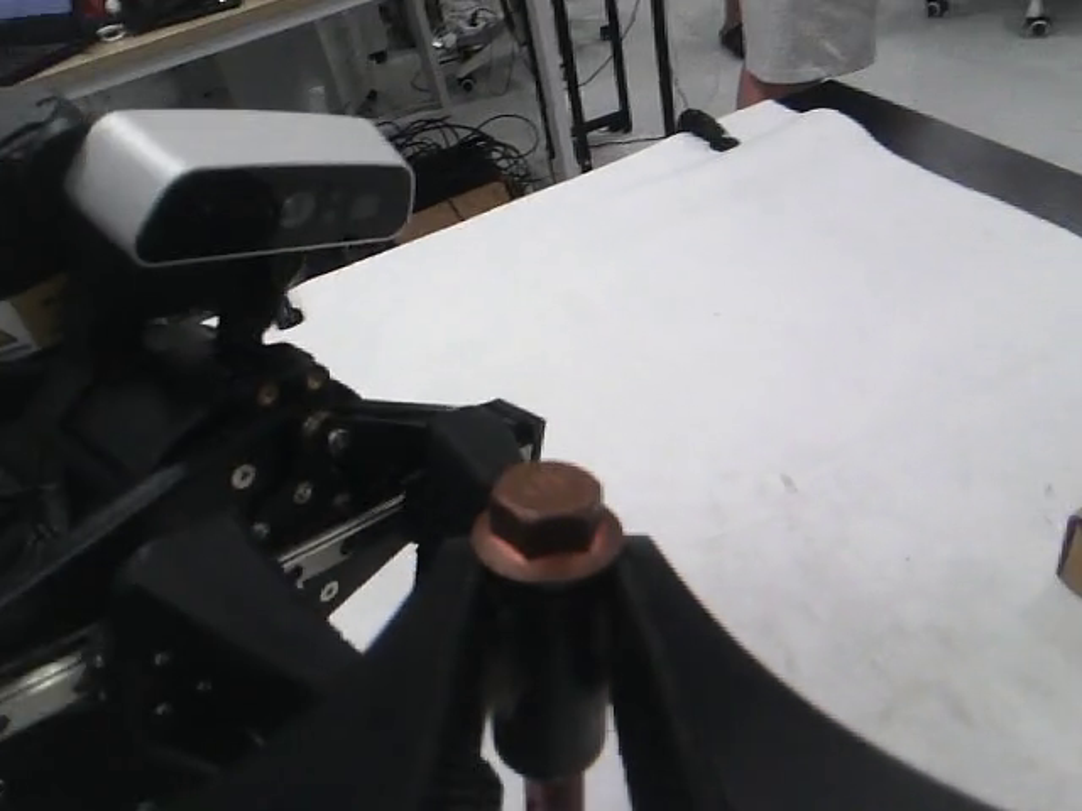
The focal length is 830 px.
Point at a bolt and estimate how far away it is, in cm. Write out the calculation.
Pixel: (546, 507)
Endpoints: (489, 514), (601, 505)
Size in the image = √((601 − 489)² + (514 − 505)²) = 112 px
Physical size ≈ 1.5 cm
Distance from the camera = focal length × physical size / size in the image = 830 × 1.5 / 112 = 11.1 cm
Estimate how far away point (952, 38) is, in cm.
250.5
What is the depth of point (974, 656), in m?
0.347
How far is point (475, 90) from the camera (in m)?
3.026
